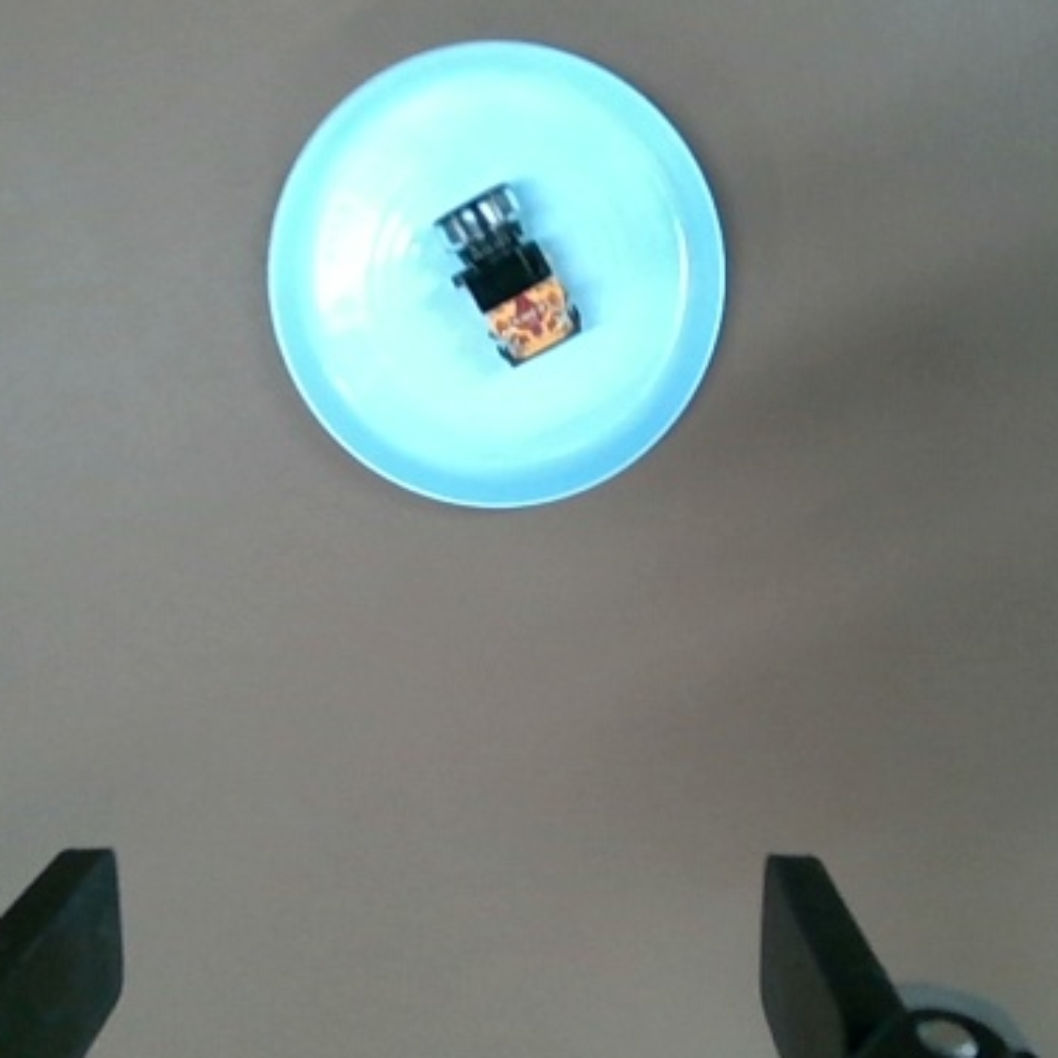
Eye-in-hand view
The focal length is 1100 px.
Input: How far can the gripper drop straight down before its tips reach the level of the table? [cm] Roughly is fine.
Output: Approximately 32 centimeters.
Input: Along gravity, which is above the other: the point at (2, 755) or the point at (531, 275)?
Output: The point at (531, 275).
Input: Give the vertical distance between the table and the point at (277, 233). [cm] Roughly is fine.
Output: Approximately 2 centimeters.
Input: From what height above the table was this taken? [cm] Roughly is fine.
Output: Approximately 47 centimeters.
